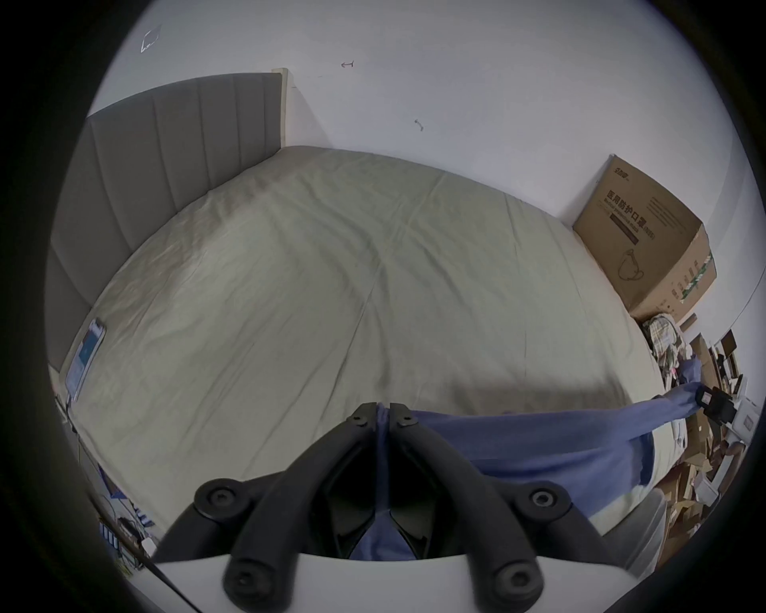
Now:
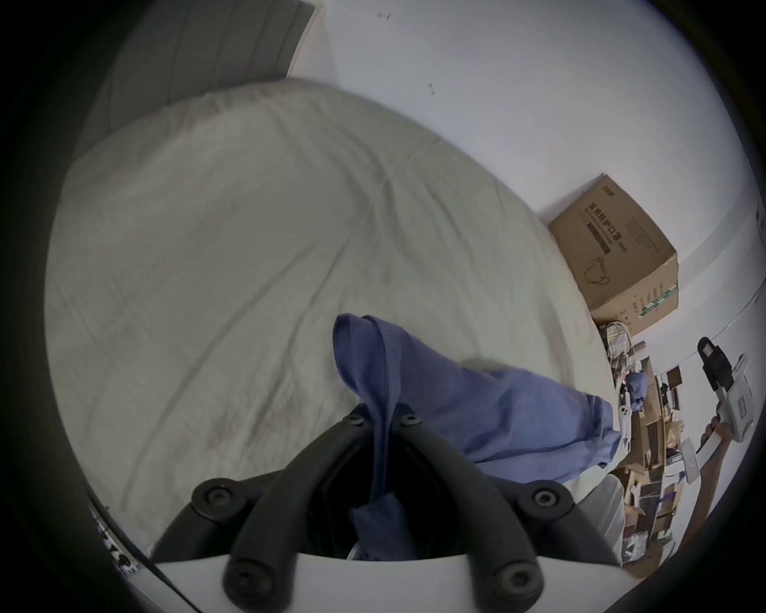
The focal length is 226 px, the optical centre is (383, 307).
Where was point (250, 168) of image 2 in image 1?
[257, 291]
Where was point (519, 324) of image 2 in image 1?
[532, 378]
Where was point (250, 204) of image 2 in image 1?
[263, 332]
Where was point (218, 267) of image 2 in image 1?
[250, 395]
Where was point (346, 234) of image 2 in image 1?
[344, 345]
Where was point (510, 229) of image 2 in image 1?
[524, 260]
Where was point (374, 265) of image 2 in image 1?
[370, 370]
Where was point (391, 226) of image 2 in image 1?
[386, 321]
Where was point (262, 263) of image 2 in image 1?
[281, 388]
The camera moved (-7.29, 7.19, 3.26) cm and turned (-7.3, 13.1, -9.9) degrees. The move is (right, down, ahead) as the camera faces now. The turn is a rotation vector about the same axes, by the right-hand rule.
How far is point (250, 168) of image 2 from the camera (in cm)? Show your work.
Match in image 1: (257, 291)
Lens distortion: too large to triangulate
Estimated depth ≈ 20.4 cm
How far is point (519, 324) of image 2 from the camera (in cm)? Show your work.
Match in image 1: (532, 378)
Lens distortion: too large to triangulate
Estimated depth ≈ 30.4 cm
